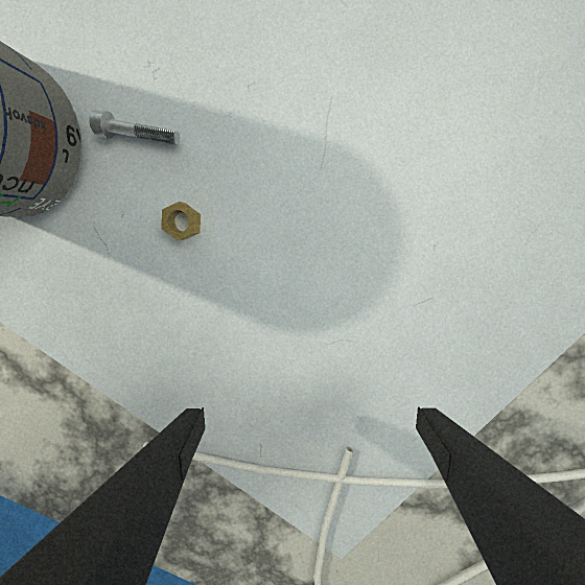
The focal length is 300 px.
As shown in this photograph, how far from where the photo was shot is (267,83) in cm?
13.9

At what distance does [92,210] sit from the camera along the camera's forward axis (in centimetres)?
15.4

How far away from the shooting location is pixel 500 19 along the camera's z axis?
0.130 metres

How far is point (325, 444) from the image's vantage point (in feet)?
0.574

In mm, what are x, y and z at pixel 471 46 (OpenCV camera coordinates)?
(79, -109, 133)

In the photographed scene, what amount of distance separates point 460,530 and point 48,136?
0.978 feet

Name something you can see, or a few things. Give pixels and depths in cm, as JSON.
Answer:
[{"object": "bolt", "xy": [113, 126], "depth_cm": 13.7}, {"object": "nut", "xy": [170, 221], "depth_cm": 14.8}]

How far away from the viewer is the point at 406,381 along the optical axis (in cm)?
16.5

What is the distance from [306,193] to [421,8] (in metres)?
0.091

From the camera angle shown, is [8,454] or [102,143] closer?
[102,143]

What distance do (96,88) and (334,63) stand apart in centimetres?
11.2

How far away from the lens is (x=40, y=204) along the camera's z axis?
14.1 cm

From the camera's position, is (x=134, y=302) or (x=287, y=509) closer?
(x=134, y=302)

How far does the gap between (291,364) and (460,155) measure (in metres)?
0.133

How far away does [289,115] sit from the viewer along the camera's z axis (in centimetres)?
14.1

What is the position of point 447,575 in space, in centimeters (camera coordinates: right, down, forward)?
(9.8, 17.9, 19.0)

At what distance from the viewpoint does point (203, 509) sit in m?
0.188
